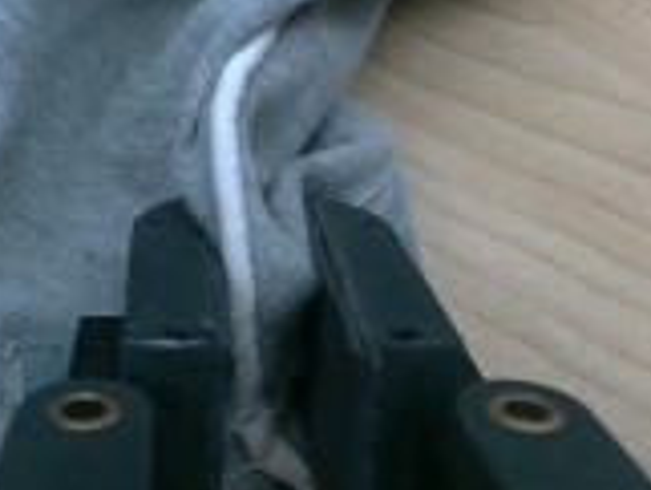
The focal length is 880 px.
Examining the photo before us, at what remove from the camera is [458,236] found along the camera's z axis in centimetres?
12.9

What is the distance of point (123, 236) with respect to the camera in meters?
0.096

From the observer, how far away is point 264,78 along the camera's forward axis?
9.2 centimetres

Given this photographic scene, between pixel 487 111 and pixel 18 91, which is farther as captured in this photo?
pixel 487 111

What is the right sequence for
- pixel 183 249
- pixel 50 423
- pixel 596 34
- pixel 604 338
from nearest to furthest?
1. pixel 50 423
2. pixel 183 249
3. pixel 604 338
4. pixel 596 34

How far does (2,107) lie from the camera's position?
86mm

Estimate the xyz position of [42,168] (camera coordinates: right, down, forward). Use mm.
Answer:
(-31, -8, 92)

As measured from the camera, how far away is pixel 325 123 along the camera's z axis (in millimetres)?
108

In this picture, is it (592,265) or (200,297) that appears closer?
(200,297)

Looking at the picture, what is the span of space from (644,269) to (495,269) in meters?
0.022

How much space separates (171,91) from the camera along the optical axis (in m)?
0.095

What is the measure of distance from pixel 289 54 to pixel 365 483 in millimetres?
46

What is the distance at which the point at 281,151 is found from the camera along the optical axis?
3.83 inches

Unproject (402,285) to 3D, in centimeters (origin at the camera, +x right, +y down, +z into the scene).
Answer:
(0.7, 0.4, 8.3)

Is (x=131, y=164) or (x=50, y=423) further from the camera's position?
(x=131, y=164)

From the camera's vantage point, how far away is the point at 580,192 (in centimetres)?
13.6

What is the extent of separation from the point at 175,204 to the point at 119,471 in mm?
39

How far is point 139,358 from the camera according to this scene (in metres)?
0.071

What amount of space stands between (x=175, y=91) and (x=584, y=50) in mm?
79

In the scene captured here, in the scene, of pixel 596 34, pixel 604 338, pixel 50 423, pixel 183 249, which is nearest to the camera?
pixel 50 423

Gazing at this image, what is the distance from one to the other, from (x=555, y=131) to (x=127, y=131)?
0.072 metres

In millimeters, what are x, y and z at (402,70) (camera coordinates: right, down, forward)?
(11, -27, 138)

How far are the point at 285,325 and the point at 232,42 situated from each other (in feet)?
0.098
